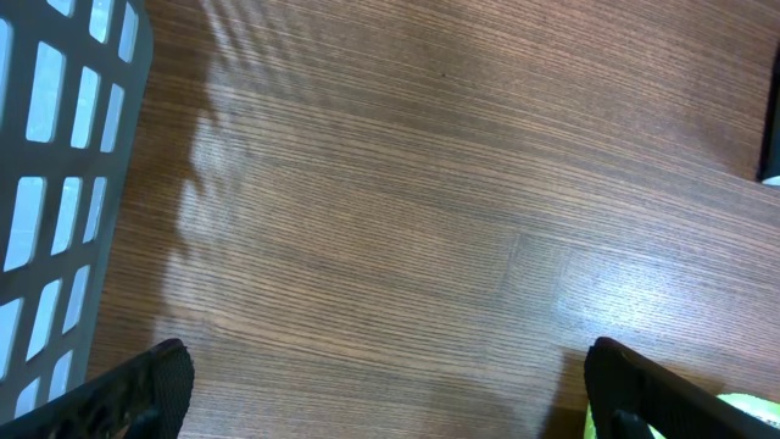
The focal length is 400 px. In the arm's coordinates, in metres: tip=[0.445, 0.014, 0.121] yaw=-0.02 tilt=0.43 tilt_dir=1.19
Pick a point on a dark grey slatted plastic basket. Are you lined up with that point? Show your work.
Dark grey slatted plastic basket: pixel (74, 42)
Where the gripper would land: (353, 267)
Gap right in the image: about -0.101 m
Gap up in the image: about 0.092 m
Image right, in the arm's axes = (cos(yaw), sin(yaw)) = (cos(-0.02), sin(-0.02)) = (1.000, -0.020)
Image up, in the arm's axes = (-sin(yaw), cos(yaw)) = (0.020, 1.000)
Move = gap right * image right + gap up * image up = -0.101 * (1.000, -0.020) + 0.092 * (0.020, 1.000) = (-0.099, 0.094) m
New position = tip + move = (0.445, 0.014) + (-0.099, 0.094) = (0.346, 0.108) m
Length of the move = sqrt((-0.099)^2 + 0.094^2) = 0.137 m
Lined up (within 0.02 m)? 0.137 >= 0.02, so no
